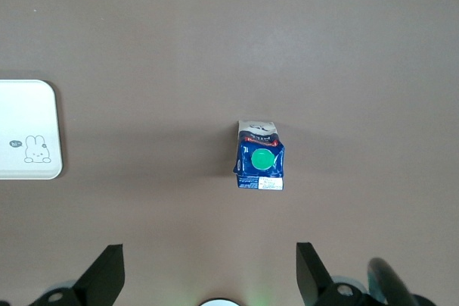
fingertips to the blue carton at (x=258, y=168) along approach axis:
289 mm
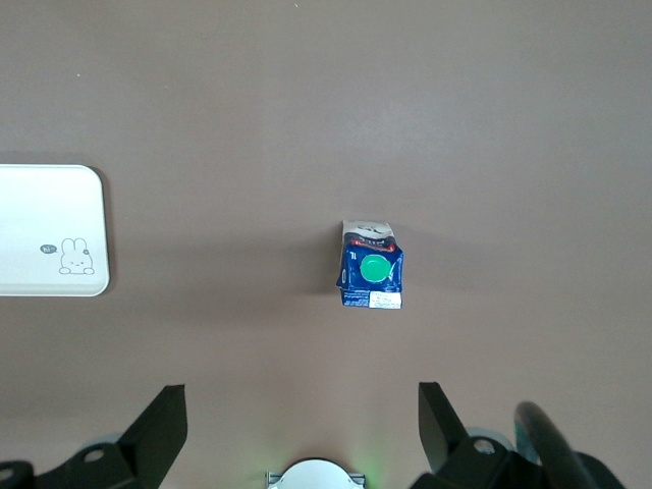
fingertips to the blue carton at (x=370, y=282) along approach axis:
303 mm
